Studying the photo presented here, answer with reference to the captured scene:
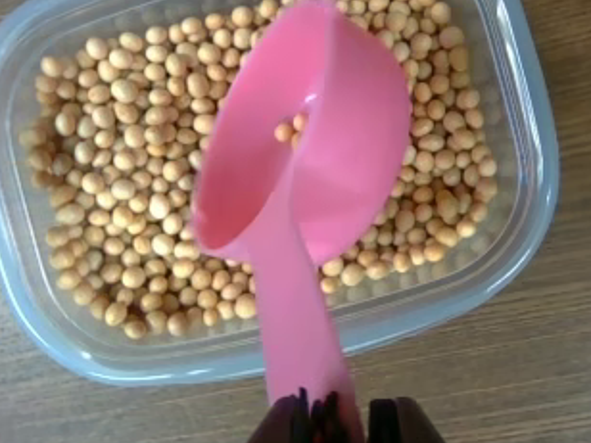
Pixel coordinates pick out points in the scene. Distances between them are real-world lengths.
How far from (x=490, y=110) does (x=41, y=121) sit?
0.136 m

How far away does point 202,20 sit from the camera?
0.646 feet

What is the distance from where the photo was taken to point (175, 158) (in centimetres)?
20.4

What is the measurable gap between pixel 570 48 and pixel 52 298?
0.642 feet

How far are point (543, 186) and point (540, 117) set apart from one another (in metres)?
0.018

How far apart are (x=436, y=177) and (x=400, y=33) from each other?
0.048 m

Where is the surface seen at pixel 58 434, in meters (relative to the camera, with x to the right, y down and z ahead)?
(-0.096, 0.086, 0.265)

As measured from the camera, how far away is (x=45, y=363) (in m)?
0.263

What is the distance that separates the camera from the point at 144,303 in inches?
7.71

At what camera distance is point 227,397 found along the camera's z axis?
252 millimetres

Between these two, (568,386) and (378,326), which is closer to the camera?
(378,326)

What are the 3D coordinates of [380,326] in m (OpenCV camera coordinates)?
(0.024, 0.029, 0.171)

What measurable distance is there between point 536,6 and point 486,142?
0.070m

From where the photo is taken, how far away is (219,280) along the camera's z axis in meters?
0.199

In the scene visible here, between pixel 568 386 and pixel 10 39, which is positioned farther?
pixel 568 386

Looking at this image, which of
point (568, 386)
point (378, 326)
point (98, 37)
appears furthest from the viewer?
point (568, 386)

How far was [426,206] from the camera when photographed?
0.198 m

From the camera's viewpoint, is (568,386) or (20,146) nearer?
(20,146)

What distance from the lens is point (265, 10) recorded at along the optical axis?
0.194 m

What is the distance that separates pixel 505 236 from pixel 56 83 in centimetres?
14.0

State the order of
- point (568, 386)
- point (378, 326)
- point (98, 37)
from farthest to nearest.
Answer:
1. point (568, 386)
2. point (98, 37)
3. point (378, 326)

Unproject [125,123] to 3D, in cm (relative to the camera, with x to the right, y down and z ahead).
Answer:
(-5.3, -3.1, 20.1)

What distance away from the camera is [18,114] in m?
0.188
